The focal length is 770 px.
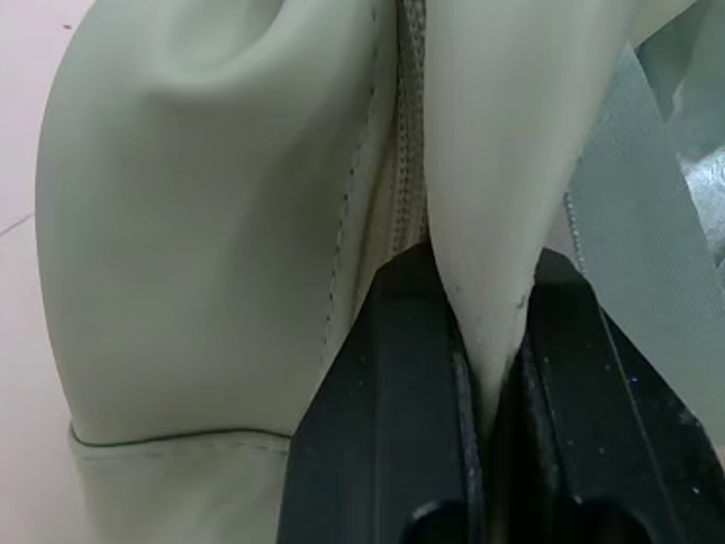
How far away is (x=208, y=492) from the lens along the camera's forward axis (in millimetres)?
126

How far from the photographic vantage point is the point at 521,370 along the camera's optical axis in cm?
6.7

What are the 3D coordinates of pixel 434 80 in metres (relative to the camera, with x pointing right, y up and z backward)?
(0.008, 0.020, -0.079)

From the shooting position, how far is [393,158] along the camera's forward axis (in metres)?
0.10

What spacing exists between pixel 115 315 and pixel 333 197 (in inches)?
1.30

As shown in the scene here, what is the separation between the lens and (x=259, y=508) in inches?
4.96

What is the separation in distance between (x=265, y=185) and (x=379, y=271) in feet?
0.07

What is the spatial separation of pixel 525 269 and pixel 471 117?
0.63 inches

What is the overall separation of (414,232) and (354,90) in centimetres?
2.0

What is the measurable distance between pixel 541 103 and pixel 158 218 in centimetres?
5.0

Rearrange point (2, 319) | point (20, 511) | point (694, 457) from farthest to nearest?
point (2, 319) > point (20, 511) > point (694, 457)

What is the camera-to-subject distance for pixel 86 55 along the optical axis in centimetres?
9.4

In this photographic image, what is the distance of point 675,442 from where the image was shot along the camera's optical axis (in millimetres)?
62

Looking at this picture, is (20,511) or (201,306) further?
(20,511)

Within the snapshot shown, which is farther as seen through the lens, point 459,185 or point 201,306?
point 201,306

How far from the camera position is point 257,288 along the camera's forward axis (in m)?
0.10

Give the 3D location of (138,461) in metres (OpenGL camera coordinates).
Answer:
(-0.034, -0.029, -0.121)

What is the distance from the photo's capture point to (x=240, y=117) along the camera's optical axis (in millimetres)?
87

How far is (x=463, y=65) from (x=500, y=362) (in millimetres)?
30

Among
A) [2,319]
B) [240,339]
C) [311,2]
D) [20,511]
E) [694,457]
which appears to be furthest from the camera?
[2,319]

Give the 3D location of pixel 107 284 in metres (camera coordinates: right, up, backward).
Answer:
(-0.033, -0.001, -0.101)

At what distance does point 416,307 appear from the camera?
2.91 inches

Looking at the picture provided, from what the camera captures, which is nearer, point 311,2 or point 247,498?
point 311,2
